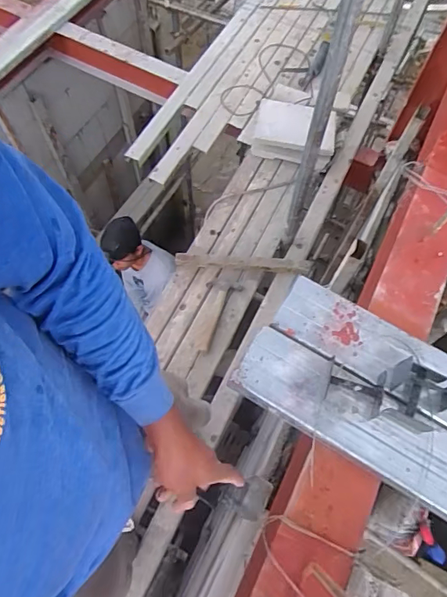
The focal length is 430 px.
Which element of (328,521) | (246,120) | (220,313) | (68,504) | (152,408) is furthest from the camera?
(246,120)

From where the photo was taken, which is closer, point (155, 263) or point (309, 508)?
point (309, 508)

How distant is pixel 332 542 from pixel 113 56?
2603mm

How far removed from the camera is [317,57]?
85.81 inches

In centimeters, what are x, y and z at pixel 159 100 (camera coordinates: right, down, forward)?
(-36.8, -114.7, 241.8)

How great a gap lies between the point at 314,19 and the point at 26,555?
9.187ft

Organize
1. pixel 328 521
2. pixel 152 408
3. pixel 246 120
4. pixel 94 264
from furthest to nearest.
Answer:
pixel 246 120, pixel 328 521, pixel 152 408, pixel 94 264

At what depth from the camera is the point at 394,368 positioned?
0.620m

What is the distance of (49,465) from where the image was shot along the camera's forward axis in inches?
14.99

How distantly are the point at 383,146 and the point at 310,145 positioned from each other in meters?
0.836

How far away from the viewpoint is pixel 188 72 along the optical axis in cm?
224.2

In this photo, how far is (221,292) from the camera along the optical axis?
1696 mm

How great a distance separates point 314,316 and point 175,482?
11.89 inches

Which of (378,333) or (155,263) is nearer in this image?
(378,333)

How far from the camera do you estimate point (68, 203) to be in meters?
0.418

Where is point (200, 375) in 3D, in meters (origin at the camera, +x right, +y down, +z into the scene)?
(-0.078, 0.268, 1.572)

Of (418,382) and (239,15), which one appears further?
(239,15)

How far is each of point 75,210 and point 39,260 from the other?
0.072 metres

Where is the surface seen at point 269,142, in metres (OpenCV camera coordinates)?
(0.215, -0.723, 1.916)

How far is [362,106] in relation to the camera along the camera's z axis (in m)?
2.134

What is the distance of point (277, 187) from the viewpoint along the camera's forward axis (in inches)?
74.78

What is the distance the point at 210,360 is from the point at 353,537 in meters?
1.037

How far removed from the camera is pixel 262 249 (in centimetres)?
180.3
